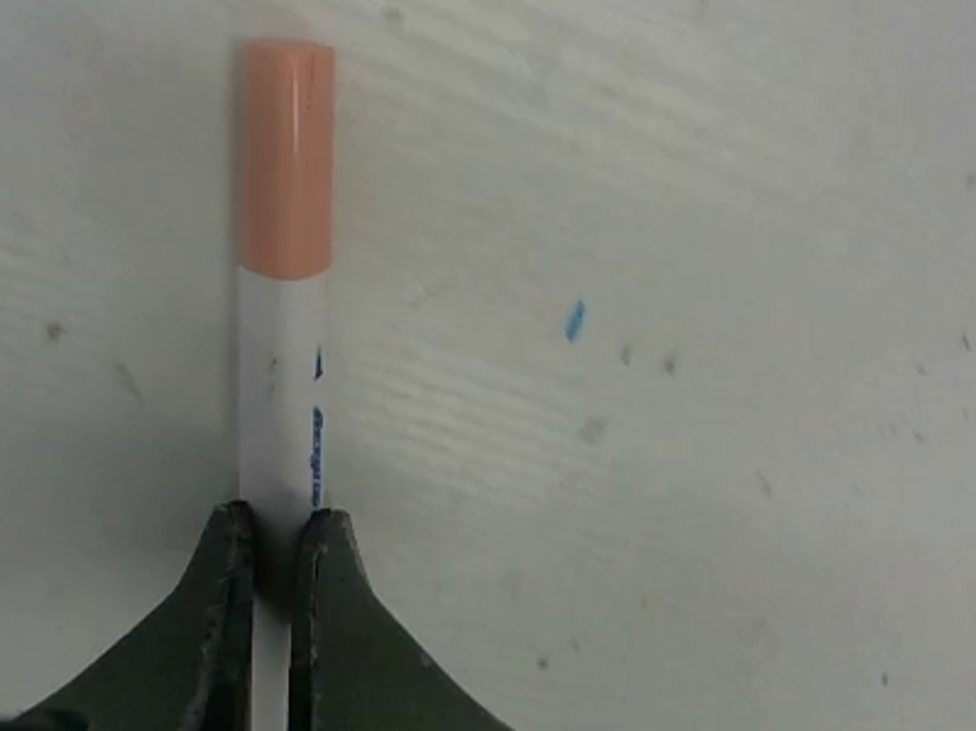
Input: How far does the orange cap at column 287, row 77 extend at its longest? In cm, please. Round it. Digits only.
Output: 3
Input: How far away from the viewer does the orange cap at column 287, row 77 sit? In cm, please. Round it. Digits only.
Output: 12
